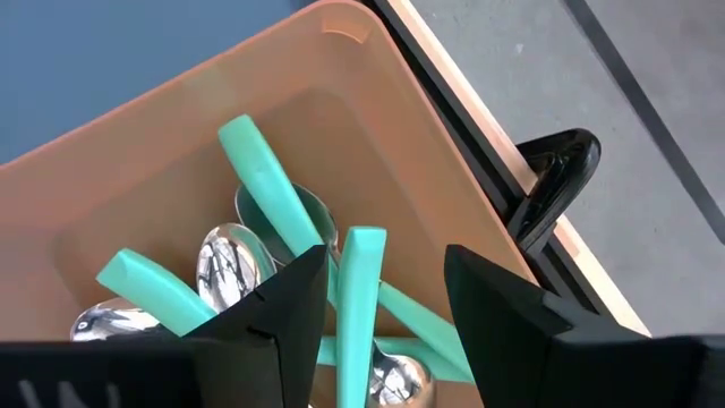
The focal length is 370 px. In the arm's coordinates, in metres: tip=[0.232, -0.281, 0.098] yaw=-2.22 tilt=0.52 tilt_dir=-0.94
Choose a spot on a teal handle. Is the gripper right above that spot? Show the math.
Teal handle: at (359, 306)
Spot straight below the gripper: (361, 263)
Gap right in the picture ≈ 0.002 m
Gap up in the picture ≈ -0.020 m
Picture right, in the arm's axes = (cos(yaw), sin(yaw)) = (cos(-2.22), sin(-2.22)) = (-0.605, -0.797)
Picture up, in the arm's axes = (-sin(yaw), cos(yaw)) = (0.797, -0.605)
Move = gap right * picture right + gap up * picture up = 0.002 * (-0.605, -0.797) + (-0.020) * (0.797, -0.605) = (-0.017, 0.011) m
Goal = tip + move = (0.232, -0.281) + (-0.017, 0.011) = (0.215, -0.270) m
Distance to move = sqrt((-0.017)^2 + 0.011^2) = 0.02025 m
Lined up (within 0.02 m)? 0.02025 >= 0.02, so no
